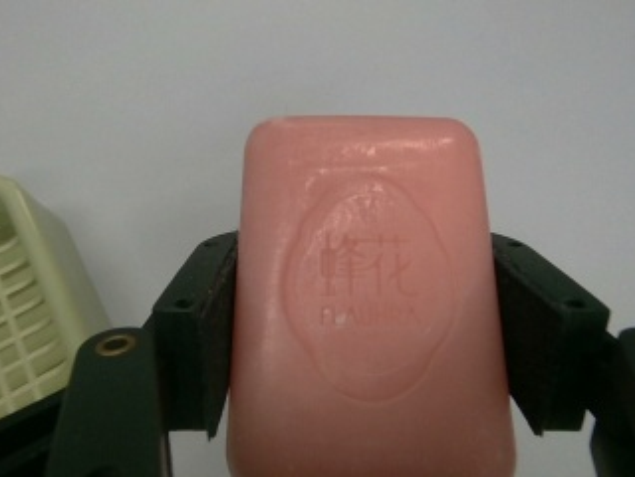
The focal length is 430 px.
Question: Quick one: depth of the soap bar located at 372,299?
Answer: 0.073m.

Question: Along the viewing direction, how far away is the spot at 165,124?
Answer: 0.220m.

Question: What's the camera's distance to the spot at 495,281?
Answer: 0.080m.

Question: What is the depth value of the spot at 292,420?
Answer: 0.068m.

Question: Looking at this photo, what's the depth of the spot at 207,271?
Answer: 0.077m.

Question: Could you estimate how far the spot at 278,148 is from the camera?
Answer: 0.081m.

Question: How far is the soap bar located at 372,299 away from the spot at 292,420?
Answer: 0.023m.

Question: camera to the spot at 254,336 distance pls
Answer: 0.073m.

